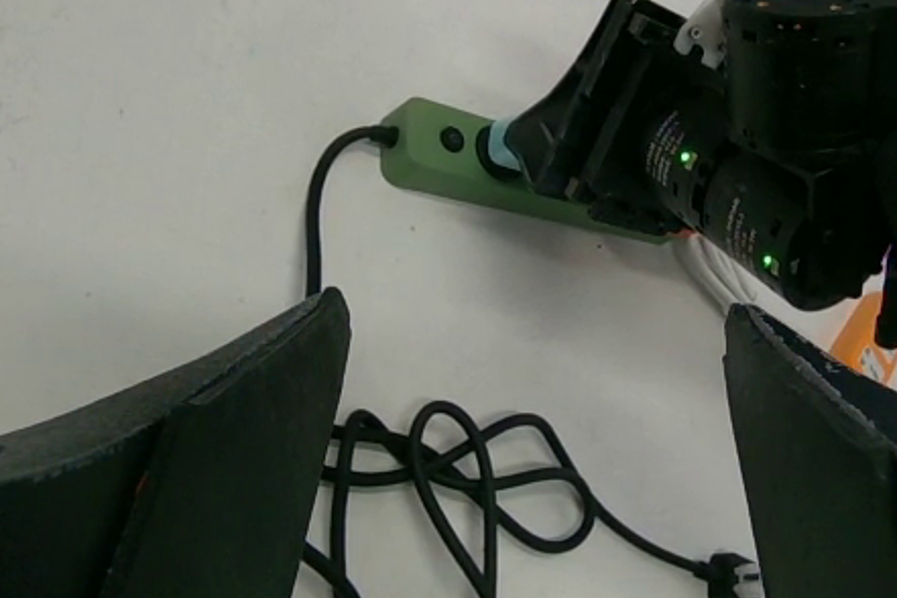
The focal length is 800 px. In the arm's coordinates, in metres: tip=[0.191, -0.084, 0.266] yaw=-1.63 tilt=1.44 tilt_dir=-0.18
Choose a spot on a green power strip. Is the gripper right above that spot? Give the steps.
Green power strip: pixel (432, 161)
Spot straight below the gripper: (108, 493)
Offset right in the image ≈ 0.110 m
Offset up in the image ≈ 0.193 m
Image right, in the arm's axes = (cos(yaw), sin(yaw)) = (cos(-1.63), sin(-1.63)) = (-0.059, -0.998)
Image up, in the arm's axes = (-sin(yaw), cos(yaw)) = (0.998, -0.059)
Move = offset right × image right + offset up × image up = 0.110 × (-0.059, -0.998) + 0.193 × (0.998, -0.059) = (0.186, -0.121) m
Goal = tip + move = (0.191, -0.084) + (0.186, -0.121) = (0.377, -0.205) m
Distance to move = √(0.186² + (-0.121)²) = 0.222 m
Lined up (within 0.02 m)? 0.222 ≥ 0.02, so no
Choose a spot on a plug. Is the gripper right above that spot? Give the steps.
Plug: pixel (735, 588)
Spot straight below the gripper: (108, 493)
Offset right in the image ≈ 0.380 m
Offset up in the image ≈ -0.011 m
Image right, in the arm's axes = (cos(yaw), sin(yaw)) = (cos(-1.63), sin(-1.63)) = (-0.059, -0.998)
Image up, in the arm's axes = (-sin(yaw), cos(yaw)) = (0.998, -0.059)
Move = offset right × image right + offset up × image up = 0.380 × (-0.059, -0.998) + (-0.011) × (0.998, -0.059) = (-0.033, -0.379) m
Goal = tip + move = (0.191, -0.084) + (-0.033, -0.379) = (0.158, -0.463) m
Distance to move = √((-0.033)² + (-0.379)²) = 0.380 m
Lined up (within 0.02 m)? 0.380 ≥ 0.02, so no
